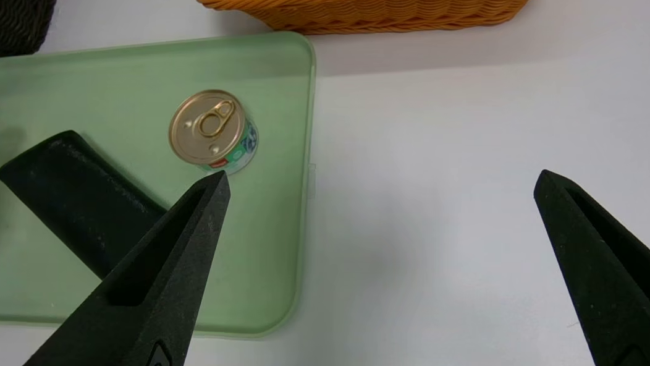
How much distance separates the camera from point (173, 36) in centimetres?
42.4

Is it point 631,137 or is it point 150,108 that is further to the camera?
point 150,108

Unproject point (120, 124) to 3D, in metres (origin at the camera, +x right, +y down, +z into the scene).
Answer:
(-0.196, -0.056, 0.397)

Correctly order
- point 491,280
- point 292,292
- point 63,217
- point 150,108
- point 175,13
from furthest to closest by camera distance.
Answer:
point 175,13 → point 150,108 → point 63,217 → point 292,292 → point 491,280

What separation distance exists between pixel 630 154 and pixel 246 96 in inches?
12.48

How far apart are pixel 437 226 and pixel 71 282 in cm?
31.1

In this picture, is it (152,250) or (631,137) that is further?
(631,137)

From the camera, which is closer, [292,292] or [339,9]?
[292,292]

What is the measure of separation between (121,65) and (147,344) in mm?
418

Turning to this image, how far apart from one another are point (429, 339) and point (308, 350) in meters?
0.09

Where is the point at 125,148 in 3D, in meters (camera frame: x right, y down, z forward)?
(-0.186, -0.032, 0.386)

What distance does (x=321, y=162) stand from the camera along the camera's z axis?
1.109 feet

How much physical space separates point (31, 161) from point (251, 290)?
22.4 cm

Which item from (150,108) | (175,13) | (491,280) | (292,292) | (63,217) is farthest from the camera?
(175,13)

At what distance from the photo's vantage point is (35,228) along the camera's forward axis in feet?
1.24

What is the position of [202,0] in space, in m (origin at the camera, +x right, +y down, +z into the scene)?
(-0.091, -0.137, 0.312)

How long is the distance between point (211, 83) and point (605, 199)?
34.7cm

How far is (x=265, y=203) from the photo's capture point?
33.5cm

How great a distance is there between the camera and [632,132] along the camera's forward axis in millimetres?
290

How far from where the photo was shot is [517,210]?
11.38 inches

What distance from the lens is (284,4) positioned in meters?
0.30

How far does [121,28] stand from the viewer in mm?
445

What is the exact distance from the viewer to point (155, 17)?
1.442ft
